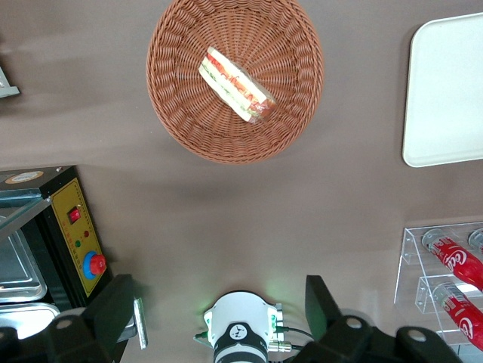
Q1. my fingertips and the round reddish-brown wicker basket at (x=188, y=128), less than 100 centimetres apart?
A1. Yep

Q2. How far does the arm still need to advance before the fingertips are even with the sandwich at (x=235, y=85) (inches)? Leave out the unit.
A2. 12.3

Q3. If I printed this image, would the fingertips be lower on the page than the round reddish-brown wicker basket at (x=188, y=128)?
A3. Yep

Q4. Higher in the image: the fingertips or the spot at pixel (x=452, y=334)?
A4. The fingertips

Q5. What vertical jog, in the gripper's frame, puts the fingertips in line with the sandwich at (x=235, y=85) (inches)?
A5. 6.1 up

